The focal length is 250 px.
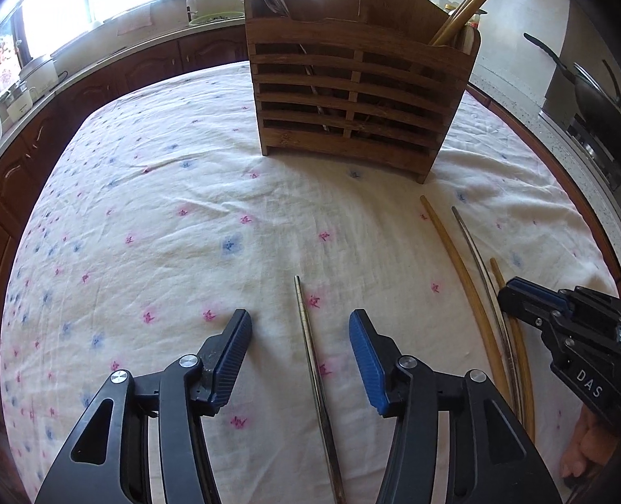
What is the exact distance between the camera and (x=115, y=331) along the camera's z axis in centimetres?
10.8

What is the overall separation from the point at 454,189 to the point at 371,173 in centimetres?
8.0

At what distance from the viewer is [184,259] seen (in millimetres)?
137

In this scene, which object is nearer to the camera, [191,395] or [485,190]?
[191,395]

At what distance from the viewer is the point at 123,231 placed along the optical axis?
0.145 m

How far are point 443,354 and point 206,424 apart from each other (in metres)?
0.130

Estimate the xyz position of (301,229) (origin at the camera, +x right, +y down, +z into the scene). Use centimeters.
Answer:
(-0.6, -1.4, 15.5)

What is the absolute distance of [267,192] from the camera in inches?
6.66

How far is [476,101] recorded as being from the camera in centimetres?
35.7

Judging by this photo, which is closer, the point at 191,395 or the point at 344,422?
the point at 191,395

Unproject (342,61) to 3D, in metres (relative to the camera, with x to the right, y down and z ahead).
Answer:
(0.021, -0.119, 0.120)

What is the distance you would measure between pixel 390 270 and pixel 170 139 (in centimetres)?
23.8

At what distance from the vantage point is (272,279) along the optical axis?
13.5cm

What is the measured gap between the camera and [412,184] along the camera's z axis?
0.186m

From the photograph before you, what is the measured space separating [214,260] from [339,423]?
11.2cm

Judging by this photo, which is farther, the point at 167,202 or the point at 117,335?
the point at 167,202

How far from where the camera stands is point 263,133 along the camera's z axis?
17.8 cm

